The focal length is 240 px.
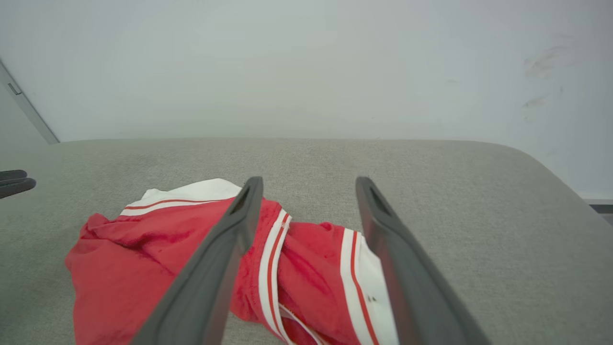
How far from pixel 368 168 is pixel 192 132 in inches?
21.10

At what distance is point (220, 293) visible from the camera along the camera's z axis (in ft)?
0.209

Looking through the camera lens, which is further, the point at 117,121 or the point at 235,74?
the point at 117,121

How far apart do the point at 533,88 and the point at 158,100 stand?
920 mm

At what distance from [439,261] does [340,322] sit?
0.423ft

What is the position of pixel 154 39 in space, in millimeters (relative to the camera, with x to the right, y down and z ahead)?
(-353, -307, 535)

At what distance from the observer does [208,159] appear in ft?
1.329

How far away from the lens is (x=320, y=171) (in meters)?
0.359

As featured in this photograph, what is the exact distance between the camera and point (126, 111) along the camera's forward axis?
659 mm

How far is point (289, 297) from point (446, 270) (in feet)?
0.515

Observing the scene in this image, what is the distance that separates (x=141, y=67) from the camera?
0.577 metres

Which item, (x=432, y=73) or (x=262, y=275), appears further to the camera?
(x=432, y=73)

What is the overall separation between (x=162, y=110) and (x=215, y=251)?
0.706m

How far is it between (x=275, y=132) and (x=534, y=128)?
655 mm

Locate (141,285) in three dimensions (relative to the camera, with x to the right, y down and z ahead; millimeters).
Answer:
(-138, 97, 192)

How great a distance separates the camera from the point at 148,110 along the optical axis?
64.8 centimetres

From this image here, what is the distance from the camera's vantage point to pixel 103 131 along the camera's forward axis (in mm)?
711

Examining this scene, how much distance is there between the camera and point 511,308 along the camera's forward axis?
0.197 meters

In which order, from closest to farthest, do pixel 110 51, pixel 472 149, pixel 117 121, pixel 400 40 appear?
pixel 472 149, pixel 400 40, pixel 110 51, pixel 117 121

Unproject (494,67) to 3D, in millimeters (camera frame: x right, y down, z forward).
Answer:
(410, -223, 493)

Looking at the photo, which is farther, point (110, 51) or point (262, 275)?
point (110, 51)

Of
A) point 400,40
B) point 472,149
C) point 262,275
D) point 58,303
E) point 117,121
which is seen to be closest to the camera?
point 262,275

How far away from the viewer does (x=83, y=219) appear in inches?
11.83
